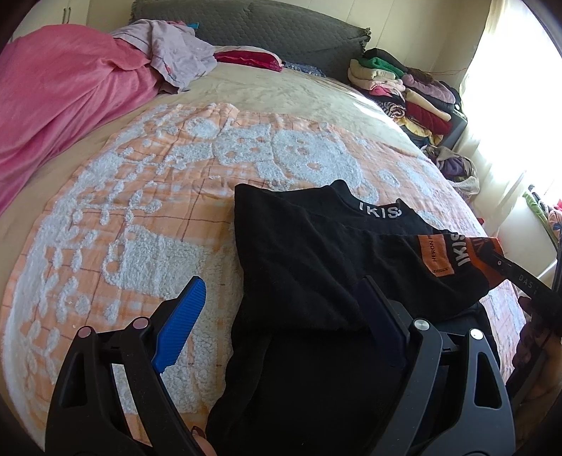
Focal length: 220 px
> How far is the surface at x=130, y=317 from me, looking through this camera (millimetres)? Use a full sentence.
The surface at x=130, y=317 lies at roughly 146mm from the camera.
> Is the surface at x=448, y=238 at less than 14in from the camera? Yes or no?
Yes
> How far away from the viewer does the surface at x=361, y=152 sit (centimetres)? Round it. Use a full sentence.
Relative to the camera, the surface at x=361, y=152 sits at a depth of 50cm.
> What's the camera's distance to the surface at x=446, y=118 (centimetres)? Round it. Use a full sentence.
From where the picture was taken, the surface at x=446, y=118 is about 128cm away.
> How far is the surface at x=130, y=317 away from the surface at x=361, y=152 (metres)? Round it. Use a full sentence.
A straight line from the surface at x=130, y=317 to the surface at x=361, y=152 would be 0.55m long.
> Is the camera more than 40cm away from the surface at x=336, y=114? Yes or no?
Yes
